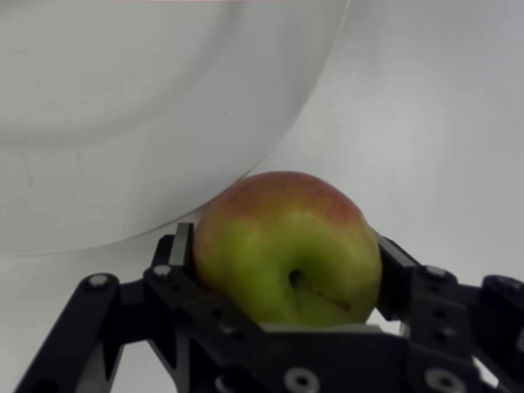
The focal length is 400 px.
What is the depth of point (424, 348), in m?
0.085
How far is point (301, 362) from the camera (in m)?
0.080
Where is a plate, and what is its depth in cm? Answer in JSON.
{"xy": [33, 202], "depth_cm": 17.5}
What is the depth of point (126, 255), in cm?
19.0
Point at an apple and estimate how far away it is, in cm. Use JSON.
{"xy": [281, 248], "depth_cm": 12.8}
